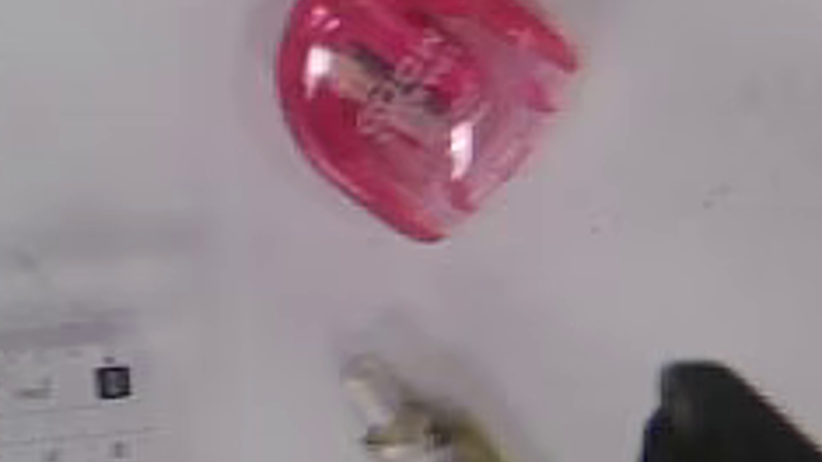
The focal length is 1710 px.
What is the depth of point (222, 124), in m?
0.26
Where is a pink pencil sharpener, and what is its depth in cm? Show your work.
Pixel: (417, 75)
Edges: (301, 1), (523, 160)
Size in the image = sqrt((523 - 301)^2 + (160 - 1)^2) = 273 px
Actual size ≈ 4.0 cm
Distance from the camera = focal length * actual size / size in the image = 1710 * 4.0 / 273 = 25.1 cm
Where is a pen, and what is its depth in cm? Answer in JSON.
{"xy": [435, 456], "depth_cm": 26.1}
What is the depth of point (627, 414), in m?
0.27
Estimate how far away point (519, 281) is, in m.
0.27
